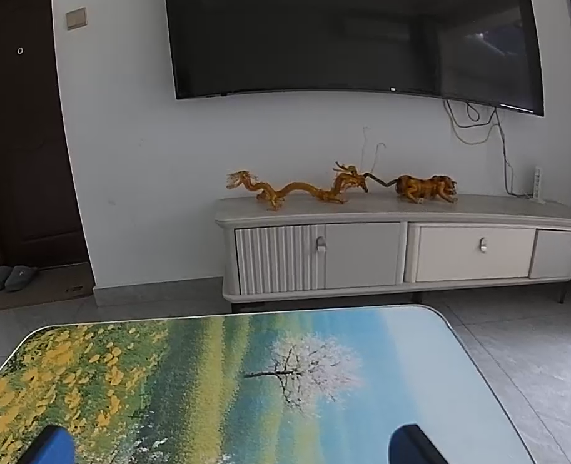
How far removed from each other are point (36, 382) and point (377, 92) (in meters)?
1.416

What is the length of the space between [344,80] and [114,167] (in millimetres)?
942

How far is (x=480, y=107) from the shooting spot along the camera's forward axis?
4.884ft

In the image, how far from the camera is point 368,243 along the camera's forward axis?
50.47 inches

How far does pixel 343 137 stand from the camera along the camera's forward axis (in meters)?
1.450

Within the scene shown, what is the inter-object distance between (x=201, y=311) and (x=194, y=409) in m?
1.146

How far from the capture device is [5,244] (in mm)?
2037

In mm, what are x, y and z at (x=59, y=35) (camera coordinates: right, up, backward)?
(-868, 879, -1243)

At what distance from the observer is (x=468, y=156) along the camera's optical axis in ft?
5.087

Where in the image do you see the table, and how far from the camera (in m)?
[176,395], 0.343 m

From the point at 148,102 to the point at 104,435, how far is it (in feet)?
4.316

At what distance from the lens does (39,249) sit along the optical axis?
2.066m

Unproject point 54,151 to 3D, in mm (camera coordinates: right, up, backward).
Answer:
(-1300, 534, -1915)

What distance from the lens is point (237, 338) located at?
0.443 metres

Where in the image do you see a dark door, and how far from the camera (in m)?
(19,132), 1.867 m

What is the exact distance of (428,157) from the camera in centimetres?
152.5

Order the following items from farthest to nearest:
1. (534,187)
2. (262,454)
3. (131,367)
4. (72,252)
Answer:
(72,252) > (534,187) > (131,367) > (262,454)

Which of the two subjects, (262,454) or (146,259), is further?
(146,259)
